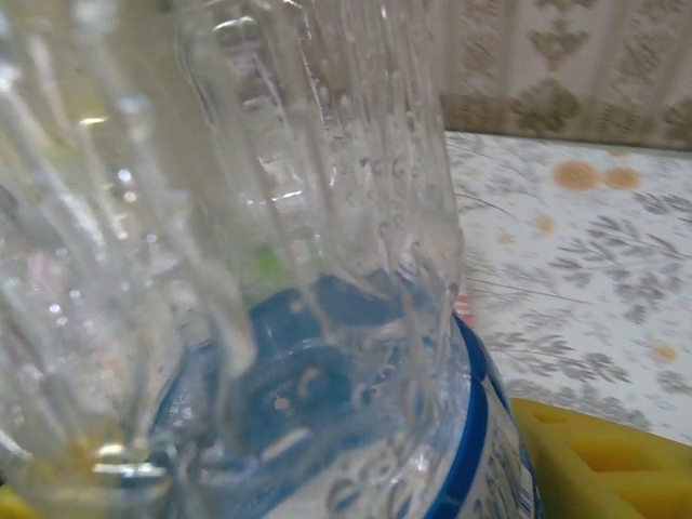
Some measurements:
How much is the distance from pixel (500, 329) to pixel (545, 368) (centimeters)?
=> roughly 4.6cm
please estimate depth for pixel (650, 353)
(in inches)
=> roughly 12.6in
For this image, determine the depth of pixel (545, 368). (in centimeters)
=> roughly 33.0cm
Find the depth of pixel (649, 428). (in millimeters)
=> roughly 294mm
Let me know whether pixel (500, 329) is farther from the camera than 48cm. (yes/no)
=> no
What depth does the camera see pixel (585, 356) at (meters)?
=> roughly 0.328m
